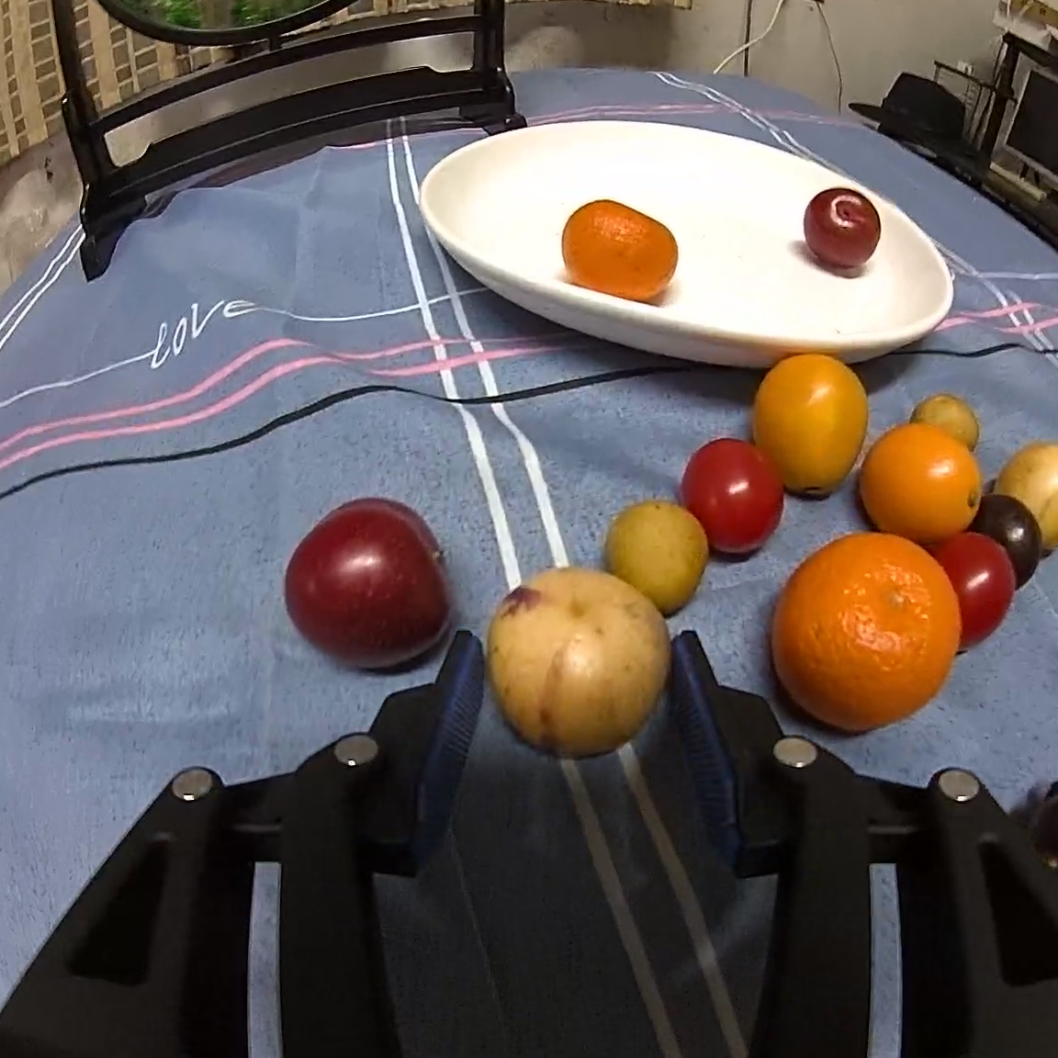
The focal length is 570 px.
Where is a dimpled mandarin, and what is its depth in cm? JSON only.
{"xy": [620, 251], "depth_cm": 18.7}
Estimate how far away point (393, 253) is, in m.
0.247
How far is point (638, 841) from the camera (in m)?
0.103
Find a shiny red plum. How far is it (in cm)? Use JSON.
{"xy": [842, 228], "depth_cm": 22.4}
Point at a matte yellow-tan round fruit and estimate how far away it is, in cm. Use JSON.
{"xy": [579, 659], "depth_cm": 10.5}
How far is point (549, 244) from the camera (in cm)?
24.5
